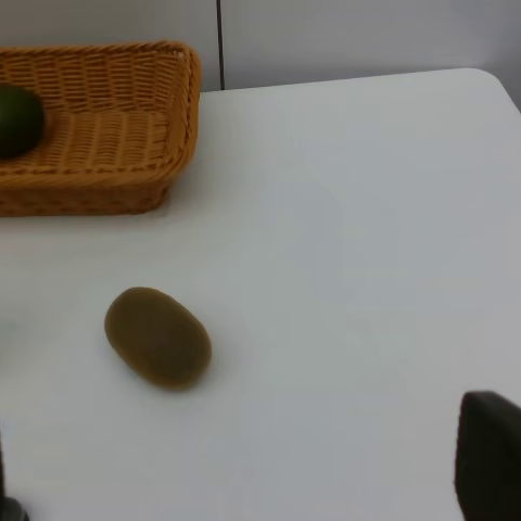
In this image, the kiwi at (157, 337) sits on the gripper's left.
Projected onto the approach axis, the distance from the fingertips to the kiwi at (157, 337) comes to 27.6 cm.
